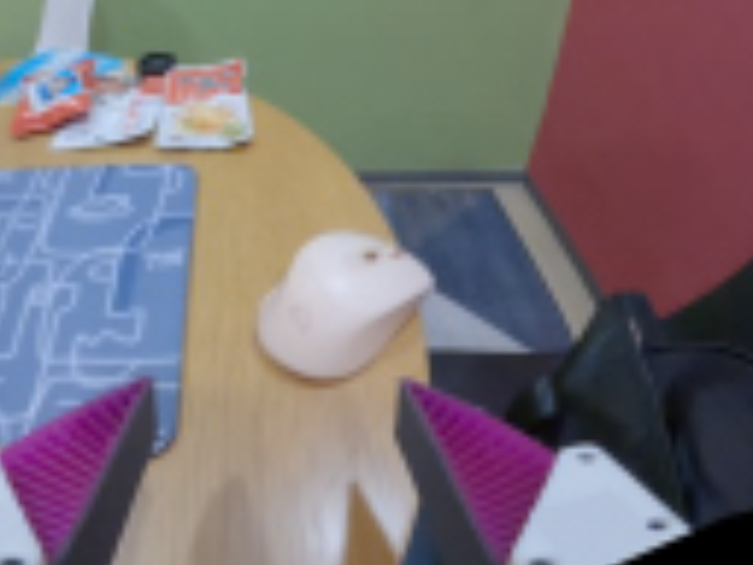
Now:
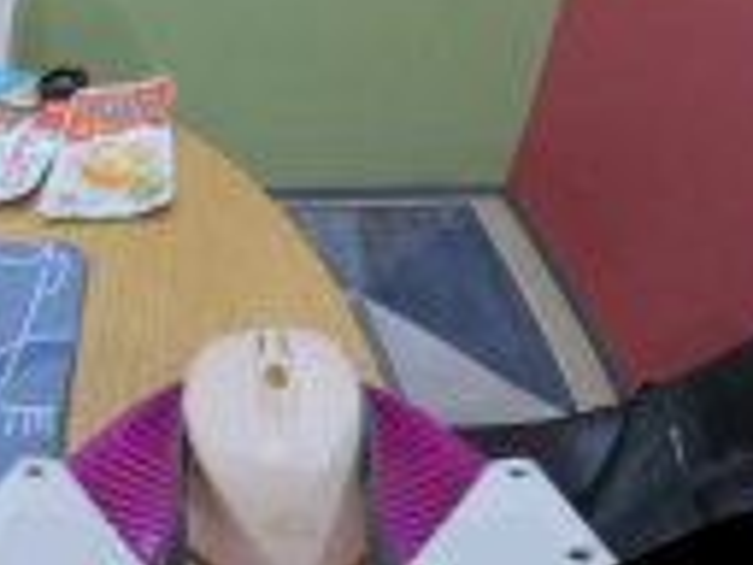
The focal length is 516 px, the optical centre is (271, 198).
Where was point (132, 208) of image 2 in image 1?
[224, 143]
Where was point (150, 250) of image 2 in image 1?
[238, 168]
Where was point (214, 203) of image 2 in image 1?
[280, 141]
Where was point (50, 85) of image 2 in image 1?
[146, 65]
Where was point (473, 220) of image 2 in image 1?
[495, 203]
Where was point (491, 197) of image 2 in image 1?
[511, 182]
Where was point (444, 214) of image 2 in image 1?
[468, 197]
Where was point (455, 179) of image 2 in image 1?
[479, 166]
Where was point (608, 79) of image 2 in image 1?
[614, 70]
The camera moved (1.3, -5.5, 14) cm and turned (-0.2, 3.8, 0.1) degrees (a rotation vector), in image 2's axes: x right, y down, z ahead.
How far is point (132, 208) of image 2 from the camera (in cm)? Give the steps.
Match in image 1: (224, 143)
Lens distortion: small
Without the rotation = (224, 143) rotated by (0.2, -3.8, -0.1) degrees = (189, 141)
Parallax in y = 141 − 208 = -67 px
Pixels from centre = 141 − 198 = -57 px
Depth = (focal length × move down − pixels from centre × move ahead) ÷ parallax = (516 × (-5.5) − (-57) × 14) ÷ (-67) = (-2838 − (-798)) ÷ (-67) = -2040 ÷ (-67) = 30.4 cm
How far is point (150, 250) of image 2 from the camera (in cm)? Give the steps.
Match in image 1: (238, 168)
Lens distortion: small
Without the rotation = (238, 168) rotated by (0.2, -3.8, -0.1) degrees = (203, 166)
Parallax in y = 166 − 250 = -84 px
Pixels from centre = 166 − 198 = -32 px
Depth = (focal length × move down − pixels from centre × move ahead) ÷ parallax = (516 × (-5.5) − (-32) × 14) ÷ (-84) = (-2838 − (-448)) ÷ (-84) = -2390 ÷ (-84) = 28.5 cm
